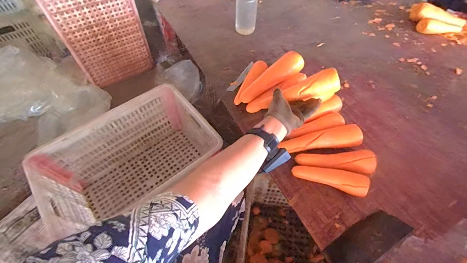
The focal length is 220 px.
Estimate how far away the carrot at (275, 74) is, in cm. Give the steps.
Opposite edges: (239, 98), (303, 59)
Actual span ≈ 23.0 cm
Span in the image = sqrt((303 - 239)^2 + (98 - 59)^2) = 75 px
Depth = focal length * actual span / span in the image = 220 * 23.0 / 75 = 67.5 cm
